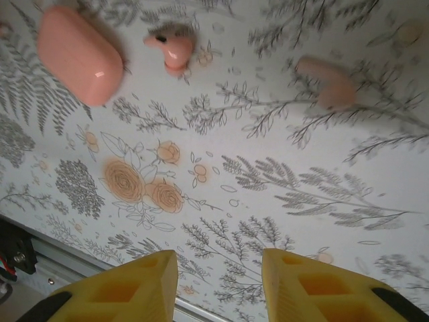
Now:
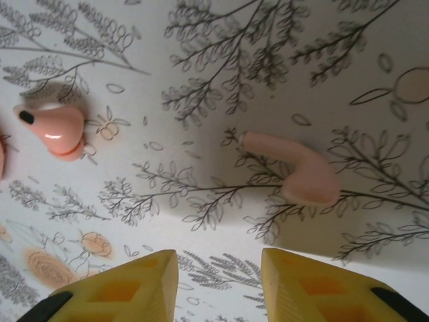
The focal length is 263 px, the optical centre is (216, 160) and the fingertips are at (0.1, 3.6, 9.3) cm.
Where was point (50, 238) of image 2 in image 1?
[132, 147]
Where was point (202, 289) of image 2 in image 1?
[243, 191]
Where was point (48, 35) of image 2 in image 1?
out of view
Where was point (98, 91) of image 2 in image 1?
[206, 30]
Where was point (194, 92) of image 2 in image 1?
[271, 33]
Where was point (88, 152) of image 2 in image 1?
[185, 74]
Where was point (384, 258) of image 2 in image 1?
[378, 159]
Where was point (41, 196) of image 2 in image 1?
[136, 110]
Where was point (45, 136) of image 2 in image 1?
[168, 52]
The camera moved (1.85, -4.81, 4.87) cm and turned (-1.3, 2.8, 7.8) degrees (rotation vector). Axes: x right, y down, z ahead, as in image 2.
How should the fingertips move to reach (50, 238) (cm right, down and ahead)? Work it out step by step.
Same point in image 1: (132, 147)
Lens distortion: small
Corrected for the turn = (132, 147) rotated by (1.3, -2.8, -7.8) degrees = (116, 153)
Parallax in y = 153 - 238 = -85 px
Pixels from centre = 153 - 160 = -7 px
Depth = (focal length * move down - pixels from centre * move ahead) / parallax = (263 * (-4.81) - (-7) * 4.87) / (-85) = (-1265.03 - (-34.09)) / (-85) = -1230.94 / (-85) = 14.5 cm
Right of the camera: about -9.3 cm
Down from the camera: about 4.4 cm
Offset = (right, down, depth) - fingertips = (-9.3, 4.4, 14.5) - (0.1, 3.6, 9.3) = (-9.4, 0.8, 5.2) cm
Would the fingertips close on that exact spot? no
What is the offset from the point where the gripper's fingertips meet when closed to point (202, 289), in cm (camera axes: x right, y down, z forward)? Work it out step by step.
Same point in image 1: (243, 191)
Lens distortion: small
Corrected for the turn = (243, 191) rotated by (1.3, -2.8, -7.8) degrees = (234, 182)
Parallax in y = 182 - 289 = -107 px
Pixels from centre = 182 - 160 = 22 px
Depth = (focal length * move down - pixels from centre * move ahead) / parallax = (263 * (-4.81) - 22 * 4.87) / (-107) = (-1265.03 - 107.14) / (-107) = -1372.17 / (-107) = 12.8 cm
Right of the camera = (x - centre x) * depth / focal length = (202 - 216) * 12.8 / 263 = -0.7 cm
Down from the camera = (y - centre y) * depth / focal length = (289 - 160) * 12.8 / 263 = 6.3 cm
Offset = (right, down, depth) - fingertips = (-0.7, 6.3, 12.8) - (0.1, 3.6, 9.3) = (-0.8, 2.7, 3.5) cm
Would the fingertips close on that exact spot? no
